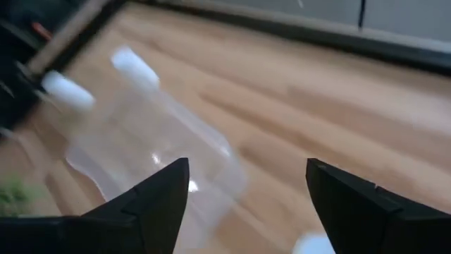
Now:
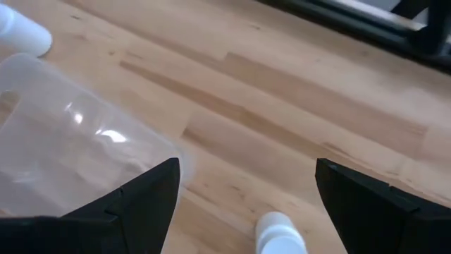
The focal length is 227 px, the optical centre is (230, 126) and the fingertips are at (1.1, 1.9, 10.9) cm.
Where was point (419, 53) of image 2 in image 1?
out of view
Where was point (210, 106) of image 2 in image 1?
[270, 130]
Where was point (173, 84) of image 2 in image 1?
[240, 112]
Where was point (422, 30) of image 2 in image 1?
out of view
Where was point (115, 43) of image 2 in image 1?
[198, 81]
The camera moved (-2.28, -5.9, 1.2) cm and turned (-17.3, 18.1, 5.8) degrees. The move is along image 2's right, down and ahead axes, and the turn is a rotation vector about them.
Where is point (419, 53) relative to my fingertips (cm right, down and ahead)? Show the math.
In image 1: out of view, so can't triangulate
Estimated depth ~ 23.1 cm
Right of the camera ~ 19.6 cm
Down from the camera ~ -7.6 cm
From the fingertips = (right, down, depth) - fingertips = (19.6, -7.6, 23.1) - (1.1, 1.9, 10.9) = (18.5, -9.5, 12.2) cm
If I closed now, would that point be between the fingertips? no
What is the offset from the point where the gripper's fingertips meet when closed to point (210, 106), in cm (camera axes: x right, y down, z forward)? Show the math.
In image 1: (270, 130)
Lens distortion: small
With the camera's turn undone = (270, 130) rotated by (17.3, -18.1, -5.8) degrees = (194, 59)
Shift in y = 59 - 106 = -47 px
Pixels from centre = 59 - 126 = -67 px
Depth = (focal length * move down - pixels from centre * move ahead) / shift = (227 * (-5.9) - (-67) * 1.2) / (-47) = (-1339.3 - (-80.4)) / (-47) = -1258.9 / (-47) = 26.8 cm
Right of the camera = (x - centre x) * depth / focal length = (210 - 230) * 26.8 / 227 = -2.4 cm
Down from the camera = (y - centre y) * depth / focal length = (106 - 126) * 26.8 / 227 = -2.4 cm
From the fingertips = (right, down, depth) - fingertips = (-2.4, -2.4, 26.8) - (1.1, 1.9, 10.9) = (-3.5, -4.3, 15.9) cm
If I closed now, would that point be between the fingertips? no
